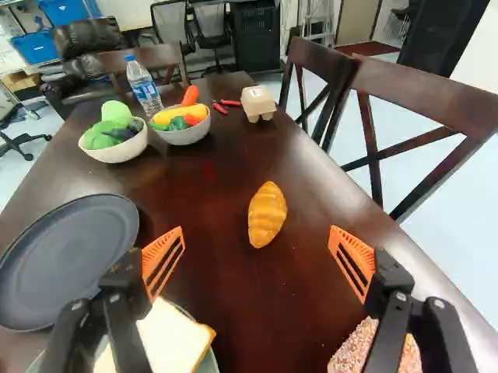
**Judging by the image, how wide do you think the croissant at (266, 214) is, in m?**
It measures about 0.068m.

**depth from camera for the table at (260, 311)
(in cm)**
25.4cm, roughly.

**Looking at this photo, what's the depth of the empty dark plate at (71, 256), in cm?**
I'd say 32.5cm.

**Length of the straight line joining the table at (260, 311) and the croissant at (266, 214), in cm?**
Around 13.9cm.

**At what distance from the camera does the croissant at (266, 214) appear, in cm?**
It's about 31.1cm away.

